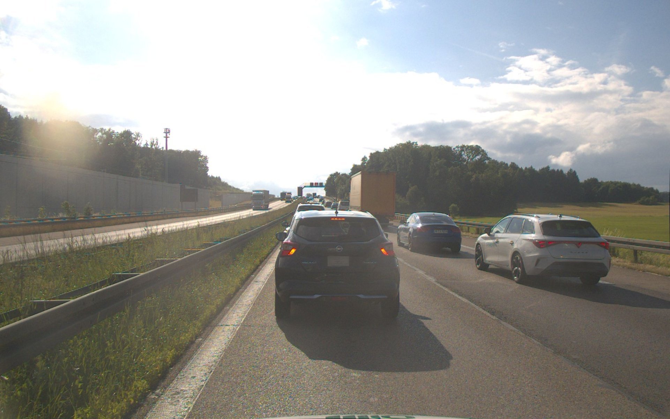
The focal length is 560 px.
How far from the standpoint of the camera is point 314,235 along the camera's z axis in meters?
7.56

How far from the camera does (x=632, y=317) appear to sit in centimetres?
815

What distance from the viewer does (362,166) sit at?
135 ft

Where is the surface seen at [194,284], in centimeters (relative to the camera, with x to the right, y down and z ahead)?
(-233, 119, 899)

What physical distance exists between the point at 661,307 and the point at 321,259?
5823 mm

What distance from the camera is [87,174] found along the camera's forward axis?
62702 millimetres

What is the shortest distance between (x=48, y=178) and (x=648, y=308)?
55198mm

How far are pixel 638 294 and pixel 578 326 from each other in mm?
3980

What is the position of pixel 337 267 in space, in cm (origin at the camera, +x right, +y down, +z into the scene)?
(-4, 77, 738)

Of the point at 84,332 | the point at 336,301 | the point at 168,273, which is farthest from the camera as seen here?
the point at 168,273

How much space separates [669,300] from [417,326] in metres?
5.38

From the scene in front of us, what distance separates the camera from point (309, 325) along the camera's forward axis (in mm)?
7444

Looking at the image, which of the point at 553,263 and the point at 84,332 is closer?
the point at 84,332

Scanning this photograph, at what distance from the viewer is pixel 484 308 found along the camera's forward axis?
8697mm

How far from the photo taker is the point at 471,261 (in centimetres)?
1658

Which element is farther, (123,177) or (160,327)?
(123,177)

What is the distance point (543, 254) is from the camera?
36.8 ft

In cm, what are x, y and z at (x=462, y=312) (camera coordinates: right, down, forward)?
(184, 152, 846)

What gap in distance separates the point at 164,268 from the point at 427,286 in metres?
5.65

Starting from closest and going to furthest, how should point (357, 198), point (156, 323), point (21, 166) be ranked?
1. point (156, 323)
2. point (357, 198)
3. point (21, 166)

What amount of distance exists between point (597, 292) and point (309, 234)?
625 centimetres

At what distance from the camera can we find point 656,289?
11.3 metres

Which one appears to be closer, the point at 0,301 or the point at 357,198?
the point at 0,301
